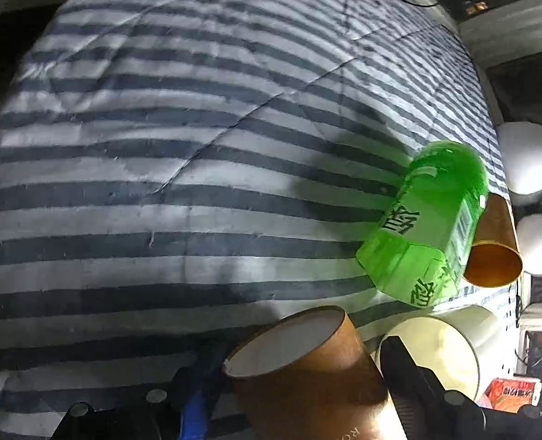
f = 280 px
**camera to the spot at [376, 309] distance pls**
6.6in.

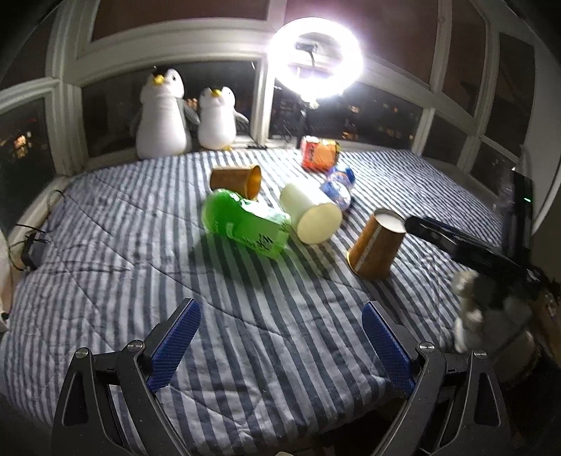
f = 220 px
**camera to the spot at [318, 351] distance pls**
8.1in.

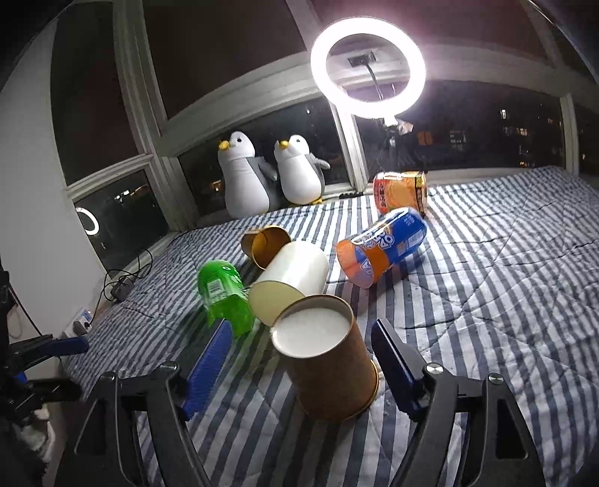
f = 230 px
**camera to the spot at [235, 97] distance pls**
22.6in.

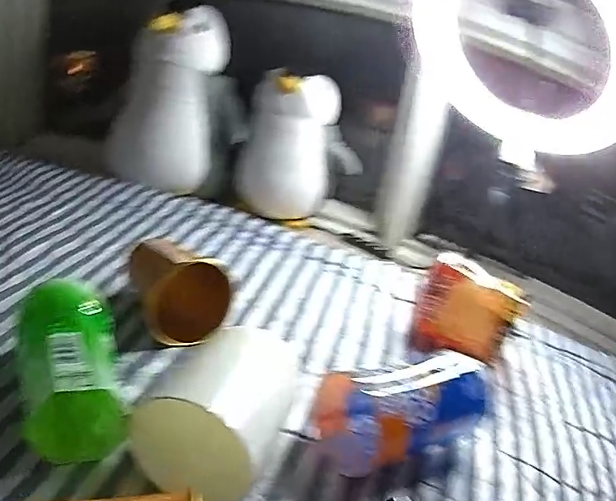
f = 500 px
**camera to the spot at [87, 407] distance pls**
9.3in.

